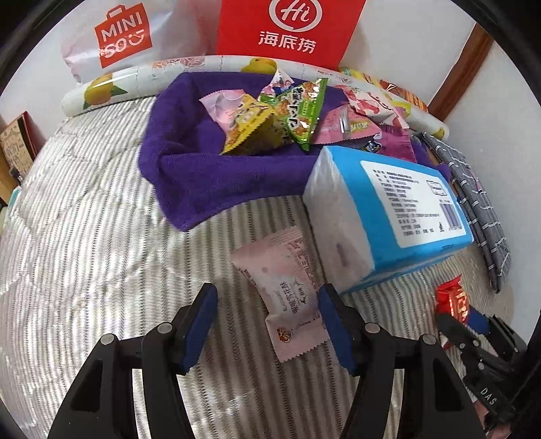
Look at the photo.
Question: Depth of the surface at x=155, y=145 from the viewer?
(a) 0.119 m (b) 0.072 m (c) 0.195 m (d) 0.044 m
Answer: (a) 0.119 m

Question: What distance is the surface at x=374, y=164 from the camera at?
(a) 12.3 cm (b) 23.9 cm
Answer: (a) 12.3 cm

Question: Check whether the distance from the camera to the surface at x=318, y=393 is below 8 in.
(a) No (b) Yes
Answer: (b) Yes

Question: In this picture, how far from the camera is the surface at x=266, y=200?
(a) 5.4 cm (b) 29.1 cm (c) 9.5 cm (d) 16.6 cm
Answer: (d) 16.6 cm

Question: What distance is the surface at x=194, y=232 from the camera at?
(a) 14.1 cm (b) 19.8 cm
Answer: (a) 14.1 cm

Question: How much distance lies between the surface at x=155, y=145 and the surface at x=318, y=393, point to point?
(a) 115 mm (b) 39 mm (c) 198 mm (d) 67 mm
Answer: (c) 198 mm

